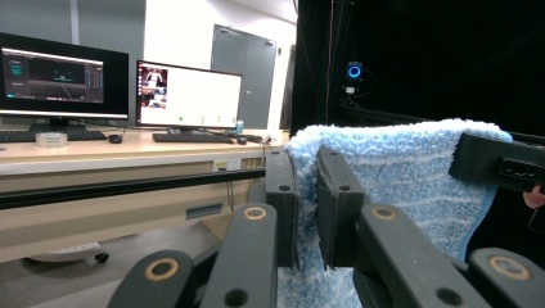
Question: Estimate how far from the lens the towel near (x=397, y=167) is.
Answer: Roughly 0.138 m.

